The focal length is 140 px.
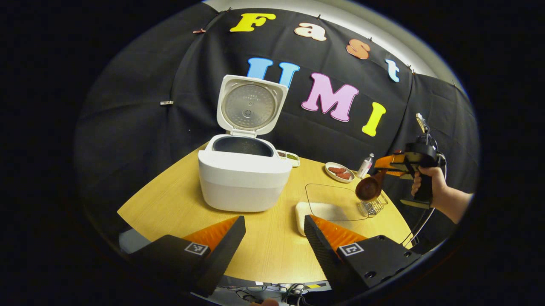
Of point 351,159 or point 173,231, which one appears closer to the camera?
point 173,231

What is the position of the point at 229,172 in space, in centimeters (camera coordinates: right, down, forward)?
(-8.4, 3.9, 25.7)

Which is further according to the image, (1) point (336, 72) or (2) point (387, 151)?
(2) point (387, 151)

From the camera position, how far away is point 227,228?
10.9 centimetres

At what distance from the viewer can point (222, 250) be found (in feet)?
0.244

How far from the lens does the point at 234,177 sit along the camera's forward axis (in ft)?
0.869

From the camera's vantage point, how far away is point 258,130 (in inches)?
20.58

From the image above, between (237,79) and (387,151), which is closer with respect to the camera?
(237,79)

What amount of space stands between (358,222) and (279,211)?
30.9cm

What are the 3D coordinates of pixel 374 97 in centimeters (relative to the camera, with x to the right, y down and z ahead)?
(73.2, -46.7, 67.8)

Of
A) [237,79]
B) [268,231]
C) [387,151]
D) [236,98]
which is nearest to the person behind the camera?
[268,231]

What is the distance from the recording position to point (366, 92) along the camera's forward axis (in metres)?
0.669

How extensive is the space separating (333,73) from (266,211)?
91.4 centimetres

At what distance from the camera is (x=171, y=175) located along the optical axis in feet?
1.270

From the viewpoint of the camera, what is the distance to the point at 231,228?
111 mm

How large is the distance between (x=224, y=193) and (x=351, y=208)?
48.1 cm

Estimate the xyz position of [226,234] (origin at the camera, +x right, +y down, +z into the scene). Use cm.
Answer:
(-4.1, 8.0, 9.7)

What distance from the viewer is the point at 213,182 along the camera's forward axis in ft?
0.867

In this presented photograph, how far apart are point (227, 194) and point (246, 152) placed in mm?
270

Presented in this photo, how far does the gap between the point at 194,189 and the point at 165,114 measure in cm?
67.5

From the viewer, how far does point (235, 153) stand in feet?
0.984

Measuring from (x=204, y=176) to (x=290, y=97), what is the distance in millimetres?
713

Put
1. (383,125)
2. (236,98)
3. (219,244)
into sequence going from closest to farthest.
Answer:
(219,244) < (236,98) < (383,125)
